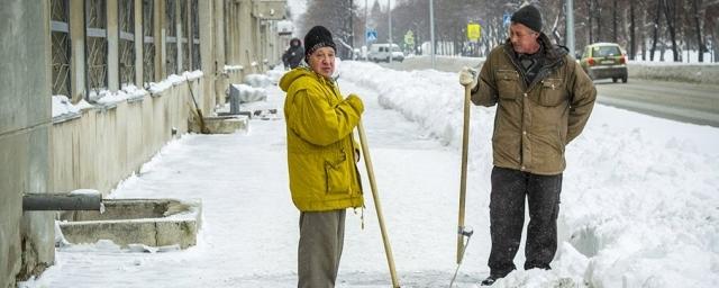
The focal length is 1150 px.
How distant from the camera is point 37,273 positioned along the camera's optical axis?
6.67 metres

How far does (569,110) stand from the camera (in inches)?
244

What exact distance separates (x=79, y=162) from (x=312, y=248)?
4.46 m

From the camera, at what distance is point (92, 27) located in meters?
10.7

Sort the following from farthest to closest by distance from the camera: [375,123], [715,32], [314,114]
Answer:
[715,32]
[375,123]
[314,114]

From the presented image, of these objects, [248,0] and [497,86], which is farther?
[248,0]

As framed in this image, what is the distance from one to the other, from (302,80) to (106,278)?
8.09ft

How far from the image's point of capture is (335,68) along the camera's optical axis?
17.3 feet

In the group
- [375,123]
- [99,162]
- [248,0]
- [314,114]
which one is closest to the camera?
[314,114]

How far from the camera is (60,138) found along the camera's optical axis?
830cm

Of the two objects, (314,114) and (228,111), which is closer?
(314,114)

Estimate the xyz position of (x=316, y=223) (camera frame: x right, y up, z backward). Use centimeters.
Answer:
(-19, -35, -514)

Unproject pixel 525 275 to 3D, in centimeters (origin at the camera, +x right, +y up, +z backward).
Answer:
(81, -64, -560)

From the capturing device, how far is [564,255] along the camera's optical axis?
584 centimetres

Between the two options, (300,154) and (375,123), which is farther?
(375,123)

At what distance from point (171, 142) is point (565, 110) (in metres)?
10.9

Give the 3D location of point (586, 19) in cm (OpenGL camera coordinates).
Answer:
(1533, 836, -7756)

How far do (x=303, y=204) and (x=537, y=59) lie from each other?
5.55 feet

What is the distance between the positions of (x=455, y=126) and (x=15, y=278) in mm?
10381

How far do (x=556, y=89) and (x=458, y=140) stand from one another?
9.32 meters

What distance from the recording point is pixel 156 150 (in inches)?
574

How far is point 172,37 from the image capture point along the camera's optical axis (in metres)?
17.6

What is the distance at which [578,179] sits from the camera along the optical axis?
32.9ft
